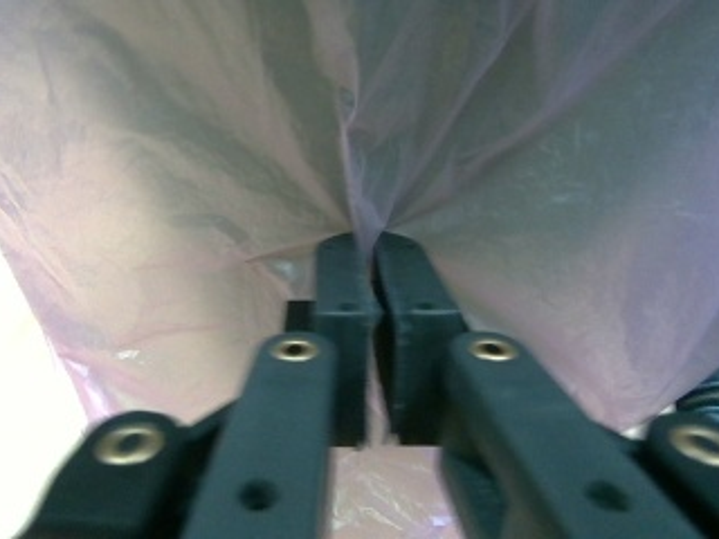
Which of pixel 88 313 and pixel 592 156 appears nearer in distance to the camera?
pixel 592 156

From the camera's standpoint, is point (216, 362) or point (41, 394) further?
point (41, 394)

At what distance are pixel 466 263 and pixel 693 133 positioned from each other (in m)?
0.058

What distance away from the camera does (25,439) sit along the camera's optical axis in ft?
0.663

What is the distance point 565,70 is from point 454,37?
0.97 inches

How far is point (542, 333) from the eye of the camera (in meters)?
0.141

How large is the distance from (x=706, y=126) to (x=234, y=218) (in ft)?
0.362

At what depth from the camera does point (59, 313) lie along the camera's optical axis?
14.6 centimetres

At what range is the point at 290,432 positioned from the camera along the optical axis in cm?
5.8

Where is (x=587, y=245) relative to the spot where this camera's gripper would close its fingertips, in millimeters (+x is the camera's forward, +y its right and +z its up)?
(16, 57, 14)

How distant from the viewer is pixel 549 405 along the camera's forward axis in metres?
0.063

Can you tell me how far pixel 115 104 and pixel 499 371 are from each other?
97 millimetres

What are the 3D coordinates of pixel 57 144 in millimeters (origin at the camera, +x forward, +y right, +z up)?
(112, -73, 30)

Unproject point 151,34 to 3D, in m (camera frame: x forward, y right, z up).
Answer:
(0.097, -0.043, 0.048)

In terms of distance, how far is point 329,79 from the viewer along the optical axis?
0.097 metres

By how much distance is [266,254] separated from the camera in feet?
0.401

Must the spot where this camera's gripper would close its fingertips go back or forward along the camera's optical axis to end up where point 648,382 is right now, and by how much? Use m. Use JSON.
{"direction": "forward", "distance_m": 0.040}

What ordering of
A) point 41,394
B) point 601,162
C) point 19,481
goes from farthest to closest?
point 41,394, point 19,481, point 601,162

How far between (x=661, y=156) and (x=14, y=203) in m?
0.164

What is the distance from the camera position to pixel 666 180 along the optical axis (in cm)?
12.2

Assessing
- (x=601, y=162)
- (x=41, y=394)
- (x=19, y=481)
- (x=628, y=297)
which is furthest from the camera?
(x=41, y=394)

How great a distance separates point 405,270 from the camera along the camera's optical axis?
0.309ft

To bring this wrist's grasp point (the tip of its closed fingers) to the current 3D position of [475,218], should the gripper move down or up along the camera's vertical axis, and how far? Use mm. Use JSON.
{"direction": "up", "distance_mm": 20}

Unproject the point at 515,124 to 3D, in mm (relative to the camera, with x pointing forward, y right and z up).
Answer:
(108, 33, 31)

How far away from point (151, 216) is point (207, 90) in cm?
3.6

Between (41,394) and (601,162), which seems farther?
(41,394)

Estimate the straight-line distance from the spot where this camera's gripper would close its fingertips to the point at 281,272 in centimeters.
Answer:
2.5
